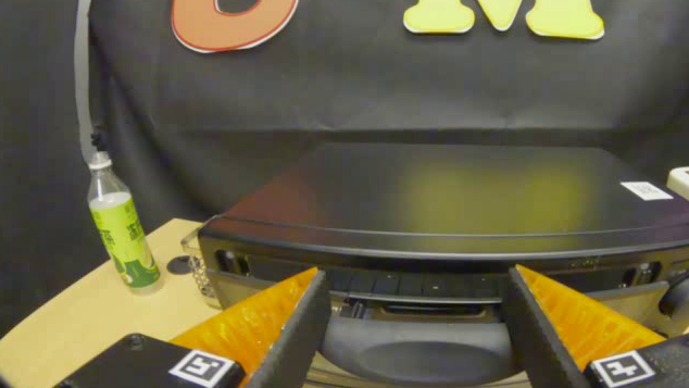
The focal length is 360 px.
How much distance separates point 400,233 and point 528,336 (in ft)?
0.306

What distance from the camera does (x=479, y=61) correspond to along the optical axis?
1.561 ft

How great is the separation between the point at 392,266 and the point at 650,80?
59.6 cm

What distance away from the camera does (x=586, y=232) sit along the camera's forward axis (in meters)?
0.155

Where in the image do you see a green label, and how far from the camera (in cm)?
(122, 228), 36.7 cm

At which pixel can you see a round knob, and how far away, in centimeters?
[684, 292], 12.3 centimeters

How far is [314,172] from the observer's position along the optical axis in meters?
0.288

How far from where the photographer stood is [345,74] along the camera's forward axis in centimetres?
52.4

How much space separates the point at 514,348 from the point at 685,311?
0.409 ft

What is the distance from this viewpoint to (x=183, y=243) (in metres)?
0.362

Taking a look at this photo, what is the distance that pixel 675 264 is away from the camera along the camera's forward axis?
126 millimetres

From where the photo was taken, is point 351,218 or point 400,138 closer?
point 351,218

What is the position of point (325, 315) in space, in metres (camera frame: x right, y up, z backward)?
(-0.010, -0.058, -0.140)

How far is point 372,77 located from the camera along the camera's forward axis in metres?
0.517

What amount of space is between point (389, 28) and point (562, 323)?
527 mm

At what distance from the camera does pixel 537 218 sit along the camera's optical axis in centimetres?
17.7

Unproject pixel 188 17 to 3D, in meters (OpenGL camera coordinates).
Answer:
(-0.315, 0.355, -0.544)

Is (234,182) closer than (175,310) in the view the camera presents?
No

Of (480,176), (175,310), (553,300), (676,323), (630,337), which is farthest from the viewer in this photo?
(175,310)

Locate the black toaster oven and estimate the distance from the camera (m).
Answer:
(466, 200), 0.212 m
